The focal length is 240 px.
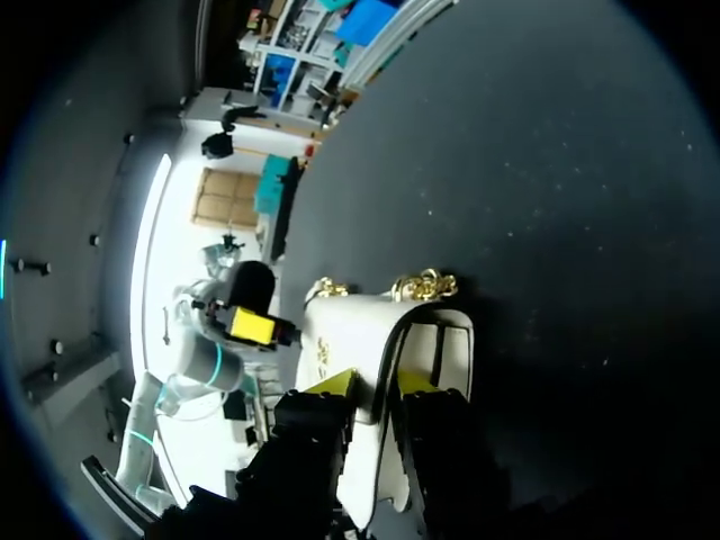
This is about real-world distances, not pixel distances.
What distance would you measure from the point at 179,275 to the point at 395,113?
331.3 cm

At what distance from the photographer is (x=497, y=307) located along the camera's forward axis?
11.3 centimetres

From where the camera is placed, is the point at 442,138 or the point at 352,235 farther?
the point at 352,235

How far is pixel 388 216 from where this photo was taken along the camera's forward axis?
221mm

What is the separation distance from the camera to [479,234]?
129mm

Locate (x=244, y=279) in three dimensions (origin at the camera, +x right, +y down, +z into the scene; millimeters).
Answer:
(-176, 0, 295)

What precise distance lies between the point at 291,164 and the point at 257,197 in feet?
0.981

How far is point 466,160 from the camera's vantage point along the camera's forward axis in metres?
0.141

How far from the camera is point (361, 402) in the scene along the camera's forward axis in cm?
10.9

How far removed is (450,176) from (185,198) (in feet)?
11.812

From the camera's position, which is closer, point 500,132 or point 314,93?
point 500,132

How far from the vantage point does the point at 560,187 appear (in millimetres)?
83

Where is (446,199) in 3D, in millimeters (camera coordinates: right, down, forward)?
(52, -57, 157)

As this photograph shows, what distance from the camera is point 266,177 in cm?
129.0

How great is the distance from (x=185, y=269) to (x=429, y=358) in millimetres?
3369

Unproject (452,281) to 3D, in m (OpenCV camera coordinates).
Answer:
(0.048, 0.001, 0.137)

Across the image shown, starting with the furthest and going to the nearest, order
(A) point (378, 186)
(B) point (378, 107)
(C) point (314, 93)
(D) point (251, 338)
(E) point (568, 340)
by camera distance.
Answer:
(C) point (314, 93) → (B) point (378, 107) → (A) point (378, 186) → (D) point (251, 338) → (E) point (568, 340)

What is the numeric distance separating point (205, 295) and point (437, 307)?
0.354 m

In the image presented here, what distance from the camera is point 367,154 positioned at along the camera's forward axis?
28.9 centimetres

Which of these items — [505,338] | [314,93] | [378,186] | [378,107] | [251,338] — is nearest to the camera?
[505,338]

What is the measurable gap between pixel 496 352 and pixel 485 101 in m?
0.170

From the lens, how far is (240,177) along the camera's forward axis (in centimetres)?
272.3

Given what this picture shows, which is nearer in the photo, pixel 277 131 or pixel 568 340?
pixel 568 340
